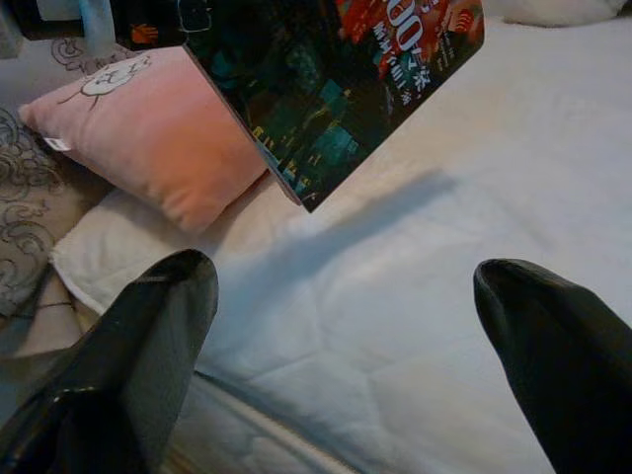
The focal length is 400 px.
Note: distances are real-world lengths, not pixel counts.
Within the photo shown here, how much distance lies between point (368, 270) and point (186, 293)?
0.875 feet

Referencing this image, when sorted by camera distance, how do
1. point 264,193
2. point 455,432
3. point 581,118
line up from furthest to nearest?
1. point 581,118
2. point 264,193
3. point 455,432

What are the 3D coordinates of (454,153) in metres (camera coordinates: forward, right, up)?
(0.471, 0.163, 0.096)

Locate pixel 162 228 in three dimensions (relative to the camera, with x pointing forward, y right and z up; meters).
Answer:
(0.394, -0.151, 0.007)

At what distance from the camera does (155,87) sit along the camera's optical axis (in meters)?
0.371

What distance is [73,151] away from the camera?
40.0 cm

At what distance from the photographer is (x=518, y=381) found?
0.281ft

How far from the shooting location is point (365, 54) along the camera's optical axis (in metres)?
0.271

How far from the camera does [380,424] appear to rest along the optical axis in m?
0.274

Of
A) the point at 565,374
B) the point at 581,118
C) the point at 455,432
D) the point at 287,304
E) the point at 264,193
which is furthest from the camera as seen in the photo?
the point at 581,118

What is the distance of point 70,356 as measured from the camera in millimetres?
60

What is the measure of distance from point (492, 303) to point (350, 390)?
21.6cm

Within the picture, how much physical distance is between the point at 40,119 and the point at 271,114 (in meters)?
0.299

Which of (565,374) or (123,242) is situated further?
(123,242)

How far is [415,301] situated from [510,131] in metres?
0.319

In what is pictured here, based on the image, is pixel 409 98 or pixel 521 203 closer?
pixel 409 98

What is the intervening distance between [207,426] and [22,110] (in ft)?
1.270

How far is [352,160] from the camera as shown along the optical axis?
1.011ft

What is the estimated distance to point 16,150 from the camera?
0.439m

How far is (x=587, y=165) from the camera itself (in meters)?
0.436

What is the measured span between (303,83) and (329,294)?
0.532 ft

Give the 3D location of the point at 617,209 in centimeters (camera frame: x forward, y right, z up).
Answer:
(37.1, 27.9, 2.4)

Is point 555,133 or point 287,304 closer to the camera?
point 287,304
